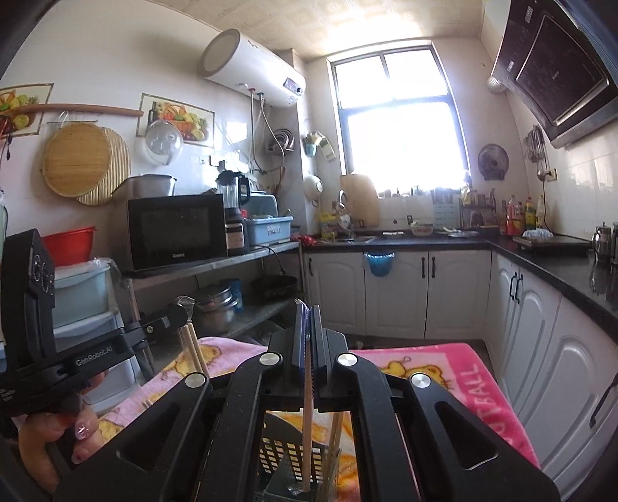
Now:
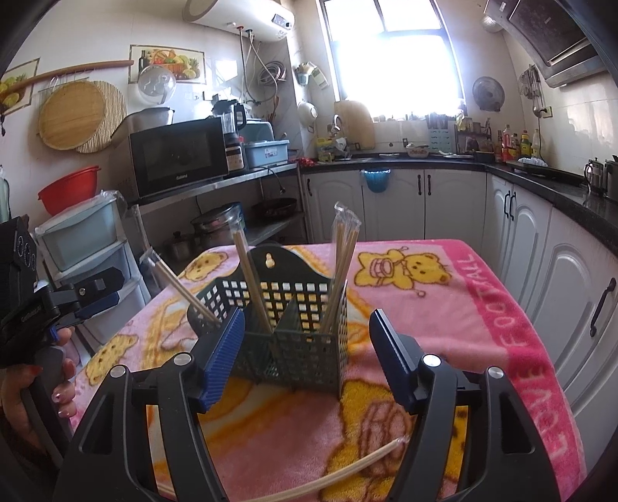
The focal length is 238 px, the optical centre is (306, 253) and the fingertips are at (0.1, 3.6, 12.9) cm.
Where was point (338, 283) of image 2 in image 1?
[332, 451]
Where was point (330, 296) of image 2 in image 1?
[323, 460]
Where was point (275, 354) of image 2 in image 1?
out of view
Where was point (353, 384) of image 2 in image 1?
out of view
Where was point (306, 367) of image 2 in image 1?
out of view
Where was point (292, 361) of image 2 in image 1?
out of view
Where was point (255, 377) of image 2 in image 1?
out of view
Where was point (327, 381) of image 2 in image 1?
out of view
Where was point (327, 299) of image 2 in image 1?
[320, 462]
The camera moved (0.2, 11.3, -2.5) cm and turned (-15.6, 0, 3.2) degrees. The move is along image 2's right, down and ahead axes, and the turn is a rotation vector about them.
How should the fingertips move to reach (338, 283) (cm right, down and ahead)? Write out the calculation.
Same point in image 1: (332, 451)
Lens distortion: too large to triangulate
Depth by eye ≈ 24.0 cm
Right of the camera = (x - centre x) × depth / focal length = (338 - 306) × 24.0 / 238 = 3.2 cm
Down from the camera = (y - centre y) × depth / focal length = (283 - 253) × 24.0 / 238 = 3.0 cm
Offset = (right, down, depth) - fingertips = (3.2, 3.0, 24.0) - (0.1, 3.6, 12.9) = (3.1, -0.6, 11.1) cm
Between the fingers? no
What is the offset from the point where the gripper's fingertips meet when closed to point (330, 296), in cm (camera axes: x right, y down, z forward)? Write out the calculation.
Same point in image 1: (323, 460)
Lens distortion: too large to triangulate
Depth by eye ≈ 24.6 cm
Right of the camera = (x - centre x) × depth / focal length = (330 - 306) × 24.6 / 238 = 2.5 cm
Down from the camera = (y - centre y) × depth / focal length = (296 - 253) × 24.6 / 238 = 4.4 cm
Offset = (right, down, depth) - fingertips = (2.5, 4.4, 24.6) - (0.1, 3.6, 12.9) = (2.4, 0.8, 11.7) cm
Between the fingers? no
